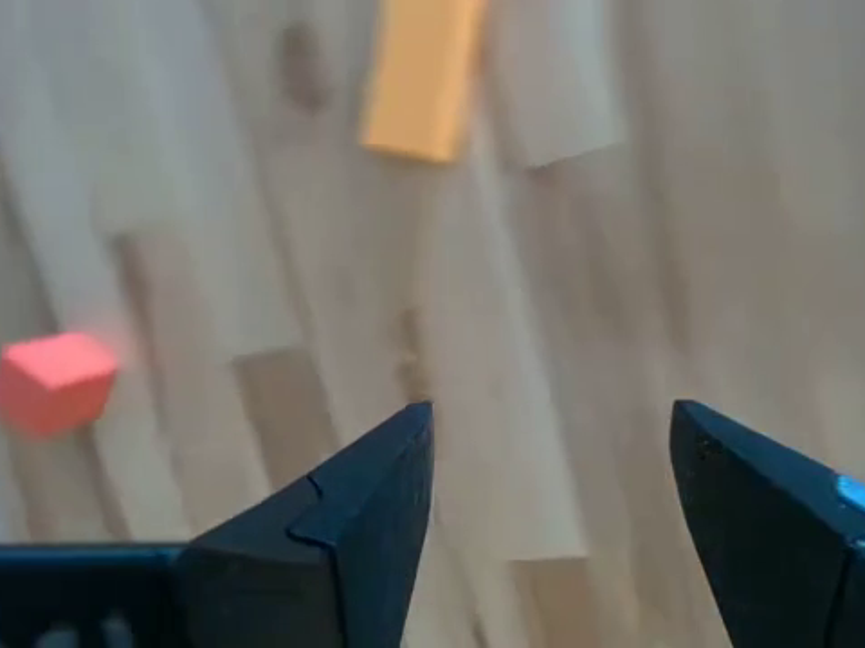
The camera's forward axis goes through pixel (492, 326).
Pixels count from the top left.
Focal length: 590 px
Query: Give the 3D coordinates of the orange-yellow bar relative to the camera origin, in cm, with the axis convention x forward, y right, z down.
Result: [18.6, -2.3, -9.5]
